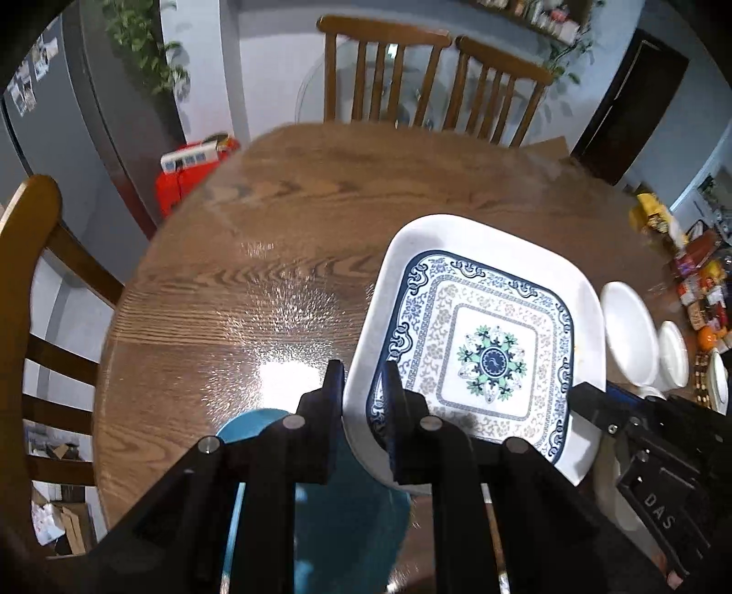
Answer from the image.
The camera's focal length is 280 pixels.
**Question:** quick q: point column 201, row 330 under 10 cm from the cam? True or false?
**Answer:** false

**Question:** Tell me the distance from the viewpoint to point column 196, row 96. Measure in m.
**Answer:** roughly 0.693 m

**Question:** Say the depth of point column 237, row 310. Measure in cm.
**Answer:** roughly 19.8 cm

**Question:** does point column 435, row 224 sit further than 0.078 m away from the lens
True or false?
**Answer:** true

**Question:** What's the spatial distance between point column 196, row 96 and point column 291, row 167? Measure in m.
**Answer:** roughly 0.917 m

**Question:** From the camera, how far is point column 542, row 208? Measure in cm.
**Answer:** roughly 31.6 cm

